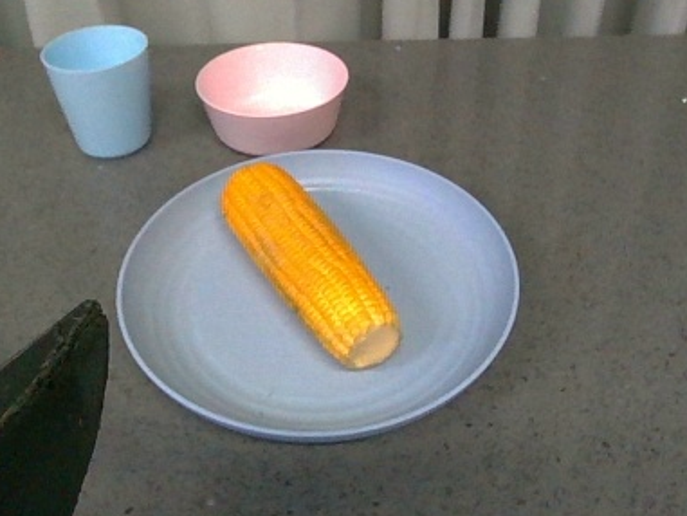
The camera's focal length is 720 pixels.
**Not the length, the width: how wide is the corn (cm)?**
4.6

